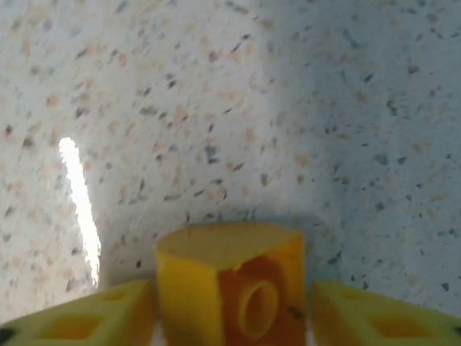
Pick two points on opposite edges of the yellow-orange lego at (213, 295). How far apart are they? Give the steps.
Actual span ≈ 3.6 cm
Edge pixels: (160, 295), (305, 295)
Span in pixels = 305 - 160 = 145 px
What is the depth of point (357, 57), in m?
0.094
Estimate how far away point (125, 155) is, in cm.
9.3
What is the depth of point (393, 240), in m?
0.099
